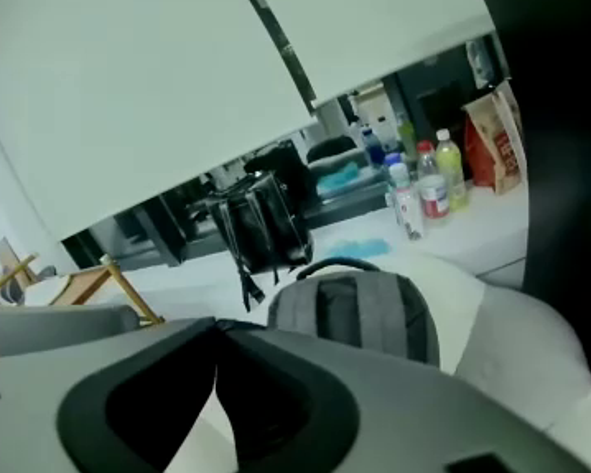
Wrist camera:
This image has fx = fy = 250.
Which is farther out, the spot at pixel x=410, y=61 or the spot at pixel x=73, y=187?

The spot at pixel x=73, y=187

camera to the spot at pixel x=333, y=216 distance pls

88.0 centimetres

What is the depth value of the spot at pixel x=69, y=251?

123.1 centimetres

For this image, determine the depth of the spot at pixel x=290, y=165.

103.9 centimetres

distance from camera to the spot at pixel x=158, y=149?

71.3 centimetres

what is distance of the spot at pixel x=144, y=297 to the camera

93.1 centimetres

